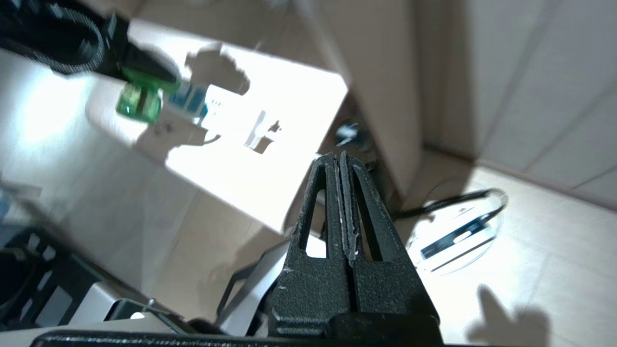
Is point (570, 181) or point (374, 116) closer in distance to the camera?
point (374, 116)

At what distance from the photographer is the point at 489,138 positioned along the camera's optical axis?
2.263 ft

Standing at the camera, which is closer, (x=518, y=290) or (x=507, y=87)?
(x=507, y=87)

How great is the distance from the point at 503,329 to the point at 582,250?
294mm

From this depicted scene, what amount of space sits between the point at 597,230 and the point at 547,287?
199 millimetres

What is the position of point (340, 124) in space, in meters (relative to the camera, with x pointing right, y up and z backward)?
(0.041, 0.064, -0.402)

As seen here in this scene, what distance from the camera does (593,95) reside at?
16.61 inches

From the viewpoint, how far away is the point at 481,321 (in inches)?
33.22

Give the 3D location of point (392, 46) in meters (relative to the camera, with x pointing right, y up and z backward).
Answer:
(0.127, 0.193, -0.467)

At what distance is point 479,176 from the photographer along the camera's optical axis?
953mm

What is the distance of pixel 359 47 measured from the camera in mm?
365

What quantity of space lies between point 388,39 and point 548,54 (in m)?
0.207

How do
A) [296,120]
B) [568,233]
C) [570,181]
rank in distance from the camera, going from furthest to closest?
[568,233], [570,181], [296,120]

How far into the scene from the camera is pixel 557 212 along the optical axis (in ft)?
2.781

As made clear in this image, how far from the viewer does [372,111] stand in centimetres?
47.4

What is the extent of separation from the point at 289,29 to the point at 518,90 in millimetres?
375

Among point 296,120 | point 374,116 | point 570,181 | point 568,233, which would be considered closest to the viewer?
point 296,120

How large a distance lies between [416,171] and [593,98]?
0.606m

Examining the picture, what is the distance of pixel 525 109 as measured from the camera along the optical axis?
52.8 cm

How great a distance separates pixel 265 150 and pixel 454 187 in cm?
77.0

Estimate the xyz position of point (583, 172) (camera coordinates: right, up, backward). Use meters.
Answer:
(0.559, 0.002, -0.620)

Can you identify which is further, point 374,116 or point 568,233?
point 568,233

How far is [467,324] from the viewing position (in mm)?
855
